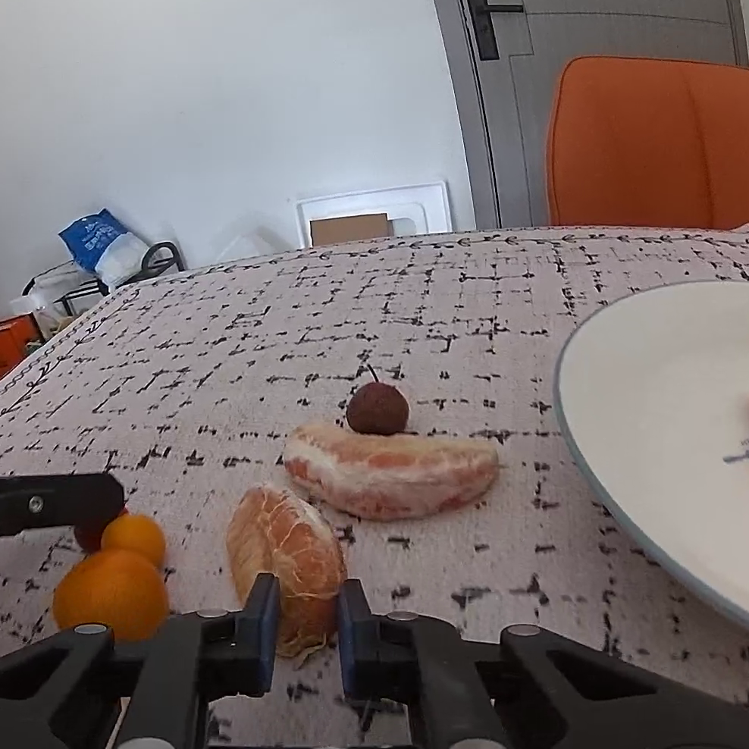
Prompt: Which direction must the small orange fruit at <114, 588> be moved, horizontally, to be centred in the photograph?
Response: right

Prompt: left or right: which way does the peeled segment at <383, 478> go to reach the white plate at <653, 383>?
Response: right

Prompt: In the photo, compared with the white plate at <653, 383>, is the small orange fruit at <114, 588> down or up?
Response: down

